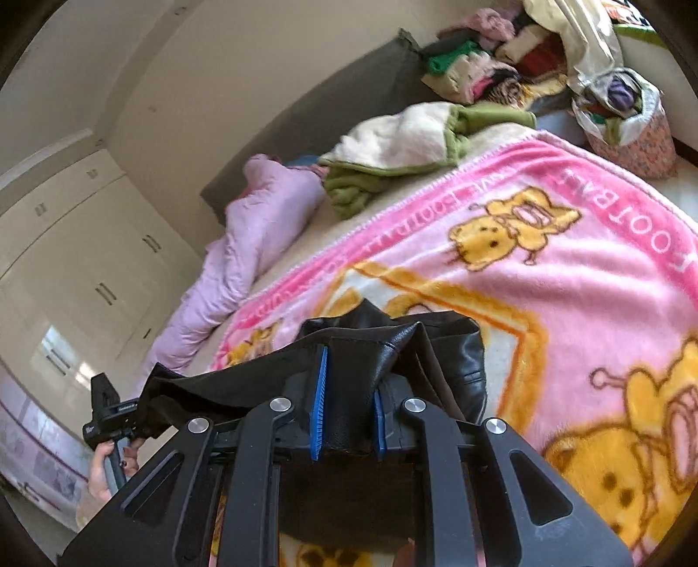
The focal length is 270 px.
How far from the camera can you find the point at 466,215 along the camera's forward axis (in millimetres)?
438

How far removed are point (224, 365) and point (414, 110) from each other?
0.99 meters

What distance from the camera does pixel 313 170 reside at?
1389mm

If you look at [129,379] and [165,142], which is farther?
[165,142]

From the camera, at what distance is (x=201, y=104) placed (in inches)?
67.00

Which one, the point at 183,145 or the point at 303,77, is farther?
the point at 183,145

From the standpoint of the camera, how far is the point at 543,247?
0.888 feet

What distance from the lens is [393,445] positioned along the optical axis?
6.3 cm

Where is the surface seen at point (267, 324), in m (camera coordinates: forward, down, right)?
(0.633, 0.091, -0.196)

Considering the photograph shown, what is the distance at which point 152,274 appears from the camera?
2140 millimetres

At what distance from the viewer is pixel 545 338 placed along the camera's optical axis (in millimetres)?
207

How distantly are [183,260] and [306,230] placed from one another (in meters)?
2.18

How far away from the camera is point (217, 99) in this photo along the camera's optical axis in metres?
1.68

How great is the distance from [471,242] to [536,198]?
0.15m

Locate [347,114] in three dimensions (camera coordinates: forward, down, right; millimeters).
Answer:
(1574, -1183, -1)

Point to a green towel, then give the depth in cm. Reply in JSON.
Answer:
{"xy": [392, 152], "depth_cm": 74.4}

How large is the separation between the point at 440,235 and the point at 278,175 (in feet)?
2.85
